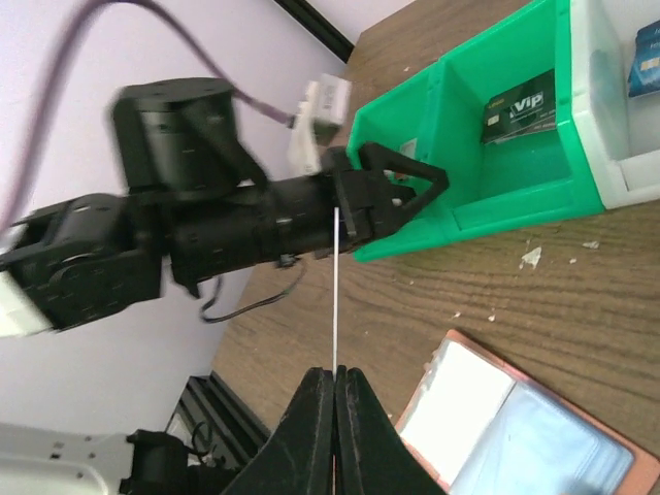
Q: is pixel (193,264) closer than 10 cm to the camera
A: no
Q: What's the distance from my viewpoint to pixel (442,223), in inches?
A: Maybe 13.7 in.
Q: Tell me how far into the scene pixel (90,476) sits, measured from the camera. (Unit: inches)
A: About 13.8 in from the camera.
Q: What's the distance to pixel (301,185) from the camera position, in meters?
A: It's 0.281 m away.
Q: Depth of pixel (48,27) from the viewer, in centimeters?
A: Estimated at 59.1 cm.
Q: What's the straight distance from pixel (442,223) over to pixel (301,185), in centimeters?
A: It comes to 13.8 cm.
